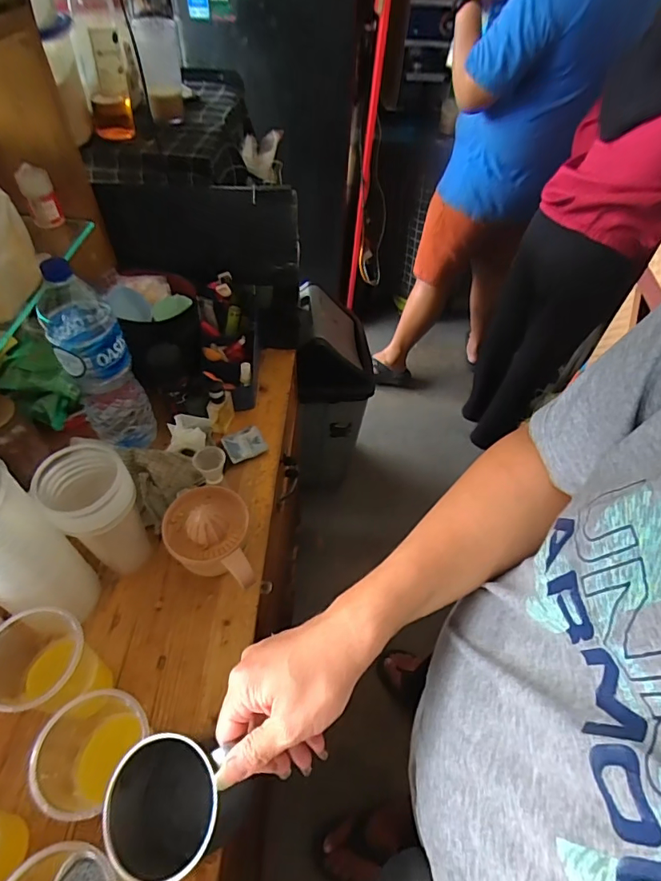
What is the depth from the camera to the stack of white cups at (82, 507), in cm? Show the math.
Opposite edges: (56, 451), (143, 565)
Physical size across the view ≈ 17.0 cm
Size in pixels = √((143 − 56)² + (565 − 451)²) = 143 px
Focal length ≈ 480 px
Distance from the camera = focal length × physical size ÷ size in pixels = 480 × 17.0 ÷ 143 = 57.1 cm
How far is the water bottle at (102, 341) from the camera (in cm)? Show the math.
Opposite edges: (46, 259), (141, 448)
Physical size across the view ≈ 29.6 cm
Size in pixels = √((141 − 46)² + (448 − 259)²) = 212 px
Distance from the camera = focal length × physical size ÷ size in pixels = 480 × 29.6 ÷ 212 = 67.0 cm
